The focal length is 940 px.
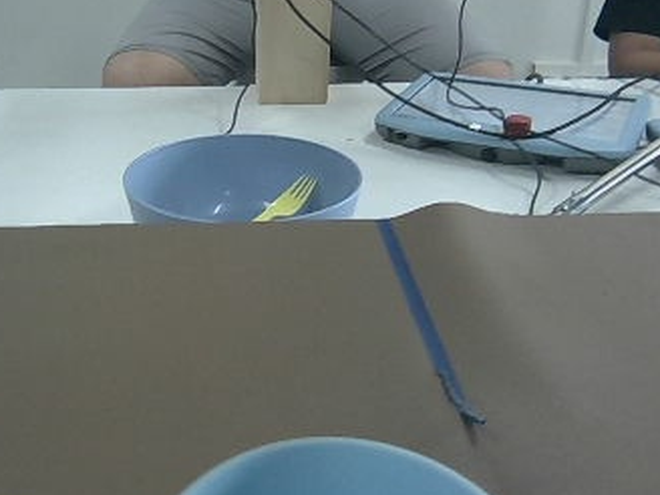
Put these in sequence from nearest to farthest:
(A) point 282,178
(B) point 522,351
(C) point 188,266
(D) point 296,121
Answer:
(B) point 522,351 → (C) point 188,266 → (A) point 282,178 → (D) point 296,121

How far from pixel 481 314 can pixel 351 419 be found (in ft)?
0.438

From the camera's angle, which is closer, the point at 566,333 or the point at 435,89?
the point at 566,333

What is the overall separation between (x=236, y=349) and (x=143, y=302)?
3.01 inches

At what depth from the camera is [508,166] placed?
3.465ft

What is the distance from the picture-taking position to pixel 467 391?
19.37 inches

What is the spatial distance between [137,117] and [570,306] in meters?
0.741

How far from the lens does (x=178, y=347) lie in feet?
1.705

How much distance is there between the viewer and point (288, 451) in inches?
7.72

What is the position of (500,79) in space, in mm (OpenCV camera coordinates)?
(238, -236, 1332)

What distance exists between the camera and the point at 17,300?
1.828 ft

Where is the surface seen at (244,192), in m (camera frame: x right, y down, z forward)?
(-0.077, -0.050, 0.833)

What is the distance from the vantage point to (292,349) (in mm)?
523

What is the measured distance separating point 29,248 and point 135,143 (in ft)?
1.614

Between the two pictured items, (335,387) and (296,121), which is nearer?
(335,387)

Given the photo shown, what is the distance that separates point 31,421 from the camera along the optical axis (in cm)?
45.3

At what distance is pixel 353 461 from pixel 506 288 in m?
0.409

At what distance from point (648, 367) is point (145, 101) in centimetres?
86.5

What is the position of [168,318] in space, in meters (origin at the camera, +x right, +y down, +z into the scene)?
(-0.095, 0.042, 0.546)

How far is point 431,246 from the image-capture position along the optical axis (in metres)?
0.637

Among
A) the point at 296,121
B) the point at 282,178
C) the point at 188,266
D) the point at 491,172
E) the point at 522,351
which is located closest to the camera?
the point at 522,351

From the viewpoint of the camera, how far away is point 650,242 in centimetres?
65.9

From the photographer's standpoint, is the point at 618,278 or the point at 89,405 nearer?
the point at 89,405
